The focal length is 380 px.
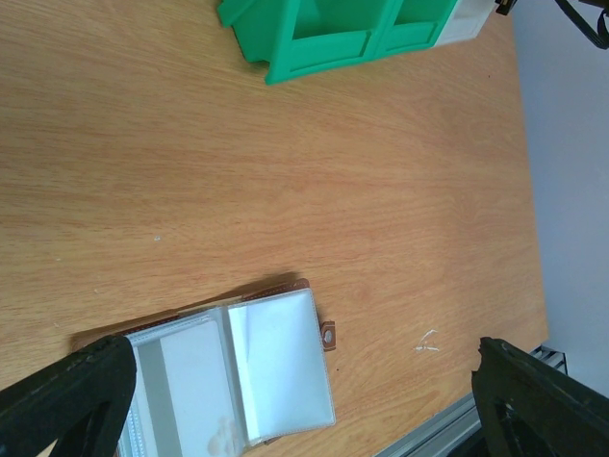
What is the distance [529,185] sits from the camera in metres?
0.64

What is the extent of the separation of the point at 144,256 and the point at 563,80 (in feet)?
2.40

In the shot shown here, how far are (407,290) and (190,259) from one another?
234 mm

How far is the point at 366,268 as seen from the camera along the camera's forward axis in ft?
1.13

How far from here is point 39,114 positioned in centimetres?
19.1

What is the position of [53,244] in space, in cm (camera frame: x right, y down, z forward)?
(-12.9, 0.8, 19.0)

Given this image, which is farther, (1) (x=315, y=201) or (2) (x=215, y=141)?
(1) (x=315, y=201)

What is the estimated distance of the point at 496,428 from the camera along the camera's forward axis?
3.33 inches

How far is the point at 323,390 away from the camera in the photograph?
0.25m

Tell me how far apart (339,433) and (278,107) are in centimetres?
26.7

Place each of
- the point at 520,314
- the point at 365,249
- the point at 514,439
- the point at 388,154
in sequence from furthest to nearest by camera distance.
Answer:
1. the point at 520,314
2. the point at 388,154
3. the point at 365,249
4. the point at 514,439

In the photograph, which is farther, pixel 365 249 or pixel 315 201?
pixel 365 249

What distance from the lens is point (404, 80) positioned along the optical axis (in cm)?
41.5

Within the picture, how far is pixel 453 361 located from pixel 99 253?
38.8cm

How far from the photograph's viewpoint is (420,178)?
1.375 feet

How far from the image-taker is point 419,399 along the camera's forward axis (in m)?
0.38

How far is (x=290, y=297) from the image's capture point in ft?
0.84

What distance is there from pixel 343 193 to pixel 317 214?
0.04m

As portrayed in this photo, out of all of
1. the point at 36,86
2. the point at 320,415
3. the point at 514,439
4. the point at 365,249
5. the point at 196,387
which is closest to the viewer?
the point at 514,439

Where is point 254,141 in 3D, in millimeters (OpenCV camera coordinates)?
(-37, -64, 277)

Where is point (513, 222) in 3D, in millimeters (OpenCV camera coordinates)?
(320, -9, 577)

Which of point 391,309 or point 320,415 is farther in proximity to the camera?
point 391,309

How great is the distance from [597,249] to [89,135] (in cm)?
72.7
